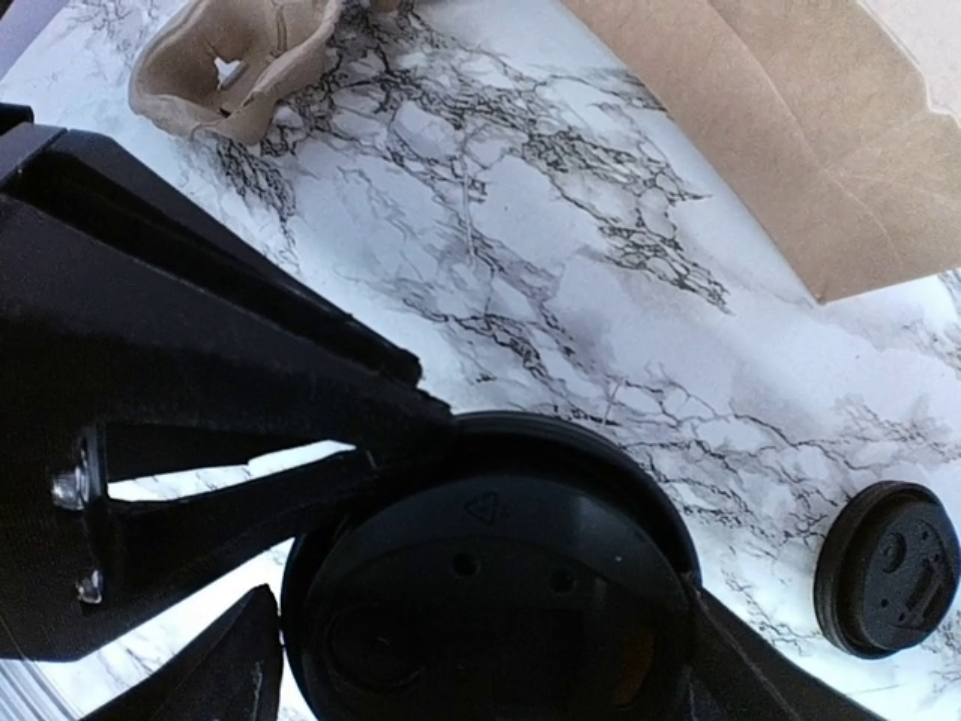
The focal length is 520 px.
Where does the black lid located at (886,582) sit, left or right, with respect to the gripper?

My answer: right.

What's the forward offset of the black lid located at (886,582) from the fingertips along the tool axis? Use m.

The black lid located at (886,582) is 0.041 m ahead.

